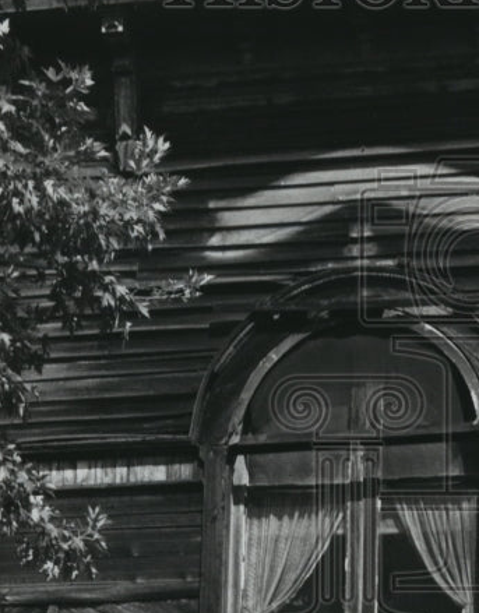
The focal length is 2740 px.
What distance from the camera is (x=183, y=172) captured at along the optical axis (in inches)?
682

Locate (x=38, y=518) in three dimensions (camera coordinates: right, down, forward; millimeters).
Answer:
(-1113, 1175, 15193)

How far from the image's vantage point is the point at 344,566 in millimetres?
16082

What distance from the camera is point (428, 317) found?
649 inches

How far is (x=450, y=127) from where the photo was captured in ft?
55.7

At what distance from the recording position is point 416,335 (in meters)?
16.5

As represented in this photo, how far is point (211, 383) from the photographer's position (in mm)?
16616

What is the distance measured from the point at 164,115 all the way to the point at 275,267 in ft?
4.38

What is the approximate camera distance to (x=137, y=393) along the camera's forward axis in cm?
1678

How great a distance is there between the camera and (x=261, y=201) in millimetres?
17135

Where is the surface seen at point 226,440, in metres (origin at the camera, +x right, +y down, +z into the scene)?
(-0.08, 0.81, 16.49)

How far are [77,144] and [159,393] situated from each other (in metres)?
1.88

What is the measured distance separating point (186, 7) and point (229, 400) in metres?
2.52

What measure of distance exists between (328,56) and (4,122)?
8.95 ft

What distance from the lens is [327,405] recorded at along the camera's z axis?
16.5 metres

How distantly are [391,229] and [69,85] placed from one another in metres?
2.17

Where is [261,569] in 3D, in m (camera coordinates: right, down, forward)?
(0.13, 1.56, 16.27)

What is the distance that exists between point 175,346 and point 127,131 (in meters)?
1.45
